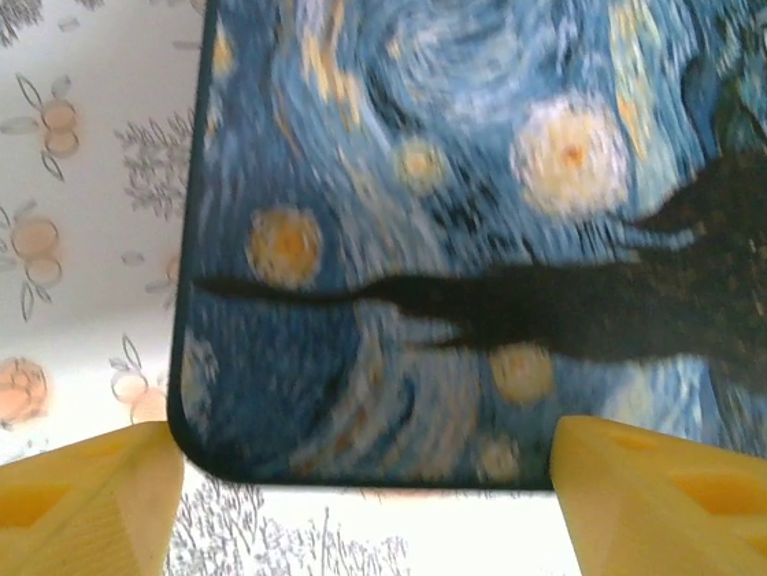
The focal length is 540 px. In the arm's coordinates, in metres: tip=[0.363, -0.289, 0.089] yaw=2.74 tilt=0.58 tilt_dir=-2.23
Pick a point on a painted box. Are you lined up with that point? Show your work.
Painted box: at (467, 191)
Going straight down, the gripper lands at: (372, 443)
Offset right in the picture ≈ 0.017 m
Offset up in the picture ≈ 0.044 m
Picture right, in the arm's axes = (cos(yaw), sin(yaw)) = (cos(2.74), sin(2.74)) = (-0.920, 0.391)
Picture up, in the arm's axes = (-sin(yaw), cos(yaw)) = (-0.391, -0.920)
Move = offset right × picture right + offset up × picture up = 0.017 × (-0.920, 0.391) + 0.044 × (-0.391, -0.920) = (-0.033, -0.034) m
Goal = tip + move = (0.363, -0.289) + (-0.033, -0.034) = (0.330, -0.323) m
Length of the move = √((-0.033)² + (-0.034)²) = 0.047 m
Lined up (within 0.02 m)? 0.047 ≥ 0.02, so no
